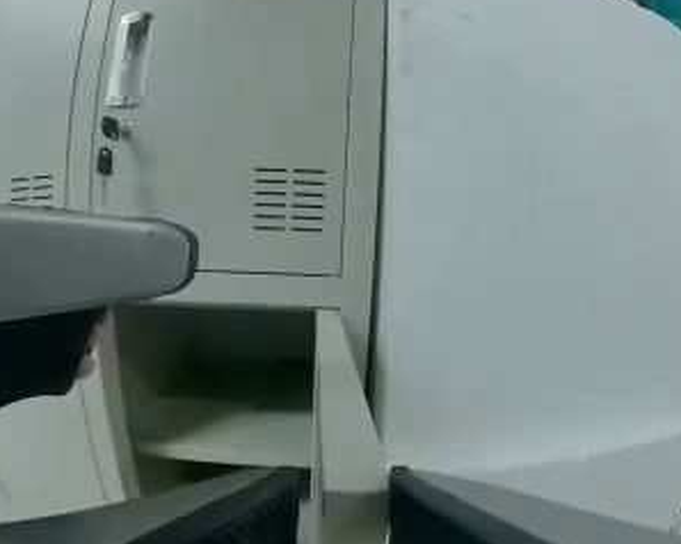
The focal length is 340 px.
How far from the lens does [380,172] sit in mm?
328

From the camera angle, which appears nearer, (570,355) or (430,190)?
(430,190)

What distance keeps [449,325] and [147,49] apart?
397 millimetres

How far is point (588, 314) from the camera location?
29.7 cm

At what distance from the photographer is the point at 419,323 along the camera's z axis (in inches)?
11.27

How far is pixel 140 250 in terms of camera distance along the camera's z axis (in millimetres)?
98

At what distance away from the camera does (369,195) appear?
0.321 m

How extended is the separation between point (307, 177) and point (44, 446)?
1.529ft

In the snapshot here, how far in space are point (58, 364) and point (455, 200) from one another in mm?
282

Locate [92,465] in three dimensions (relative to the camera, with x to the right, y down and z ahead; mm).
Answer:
(-308, 234, 334)

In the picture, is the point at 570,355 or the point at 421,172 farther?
the point at 570,355

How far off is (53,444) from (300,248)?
0.401 meters

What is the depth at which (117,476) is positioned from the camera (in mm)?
338

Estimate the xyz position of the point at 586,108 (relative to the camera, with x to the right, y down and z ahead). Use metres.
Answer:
(0.230, -0.157, 0.271)

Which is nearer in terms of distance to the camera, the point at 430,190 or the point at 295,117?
the point at 430,190

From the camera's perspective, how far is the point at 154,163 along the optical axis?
1.001 feet

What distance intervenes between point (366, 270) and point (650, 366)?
0.352 meters

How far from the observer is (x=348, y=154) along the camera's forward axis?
1.036 feet

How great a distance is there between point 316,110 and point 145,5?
0.223 metres

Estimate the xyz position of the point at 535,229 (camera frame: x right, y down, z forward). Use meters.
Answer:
(0.173, -0.039, 0.282)

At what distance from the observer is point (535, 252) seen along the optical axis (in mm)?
285
